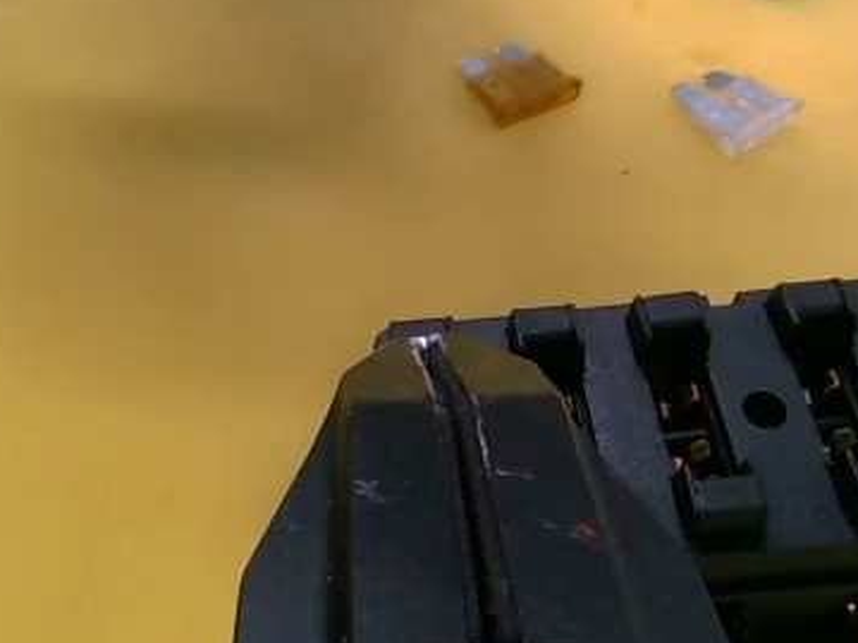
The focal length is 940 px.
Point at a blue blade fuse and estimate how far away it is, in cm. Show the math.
Pixel: (725, 103)
Edge pixels: (707, 71), (771, 136)
Span in pixels = √((771 - 707)² + (136 - 71)²) = 91 px
Physical span ≈ 1.8 cm
Distance = focal length · physical span / span in pixels = 940 · 1.8 / 91 = 18.6 cm
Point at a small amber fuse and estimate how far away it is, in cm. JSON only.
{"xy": [515, 80], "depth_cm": 18.0}
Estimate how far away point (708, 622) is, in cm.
6.2
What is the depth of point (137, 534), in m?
0.127
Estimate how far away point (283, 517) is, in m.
0.069
